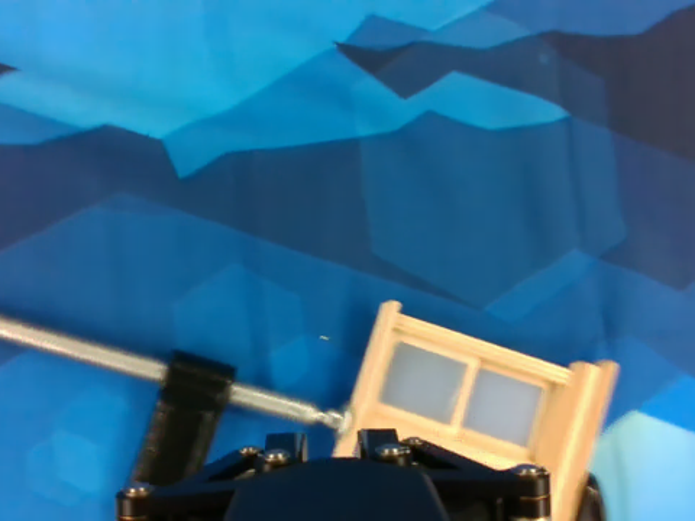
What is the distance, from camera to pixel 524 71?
415 millimetres

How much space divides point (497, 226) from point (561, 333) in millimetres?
80

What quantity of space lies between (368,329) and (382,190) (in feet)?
0.284

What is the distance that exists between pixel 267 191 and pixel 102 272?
0.108 m

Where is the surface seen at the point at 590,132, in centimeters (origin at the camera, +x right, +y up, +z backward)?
(15.5, 8.2, -42.1)

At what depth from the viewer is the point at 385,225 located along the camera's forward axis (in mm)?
405

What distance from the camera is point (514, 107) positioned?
1.361 ft

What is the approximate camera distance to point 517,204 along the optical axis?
1.363 feet

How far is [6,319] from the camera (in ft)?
1.209

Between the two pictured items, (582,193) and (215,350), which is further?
(582,193)

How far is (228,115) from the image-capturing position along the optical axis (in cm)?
39.1

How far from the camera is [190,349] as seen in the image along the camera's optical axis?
39.0cm

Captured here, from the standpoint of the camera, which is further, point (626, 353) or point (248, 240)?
point (626, 353)

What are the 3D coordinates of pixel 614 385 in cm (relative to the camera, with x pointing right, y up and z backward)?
(17.2, -8.1, -42.5)

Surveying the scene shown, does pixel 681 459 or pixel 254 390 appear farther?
pixel 681 459

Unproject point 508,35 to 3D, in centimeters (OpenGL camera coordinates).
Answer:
(10.1, 14.1, -41.4)

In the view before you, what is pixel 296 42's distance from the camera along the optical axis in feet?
1.300

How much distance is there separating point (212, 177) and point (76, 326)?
11.8cm

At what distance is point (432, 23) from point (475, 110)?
2.34 inches

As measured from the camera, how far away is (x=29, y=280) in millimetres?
379

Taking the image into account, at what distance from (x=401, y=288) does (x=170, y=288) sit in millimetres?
141
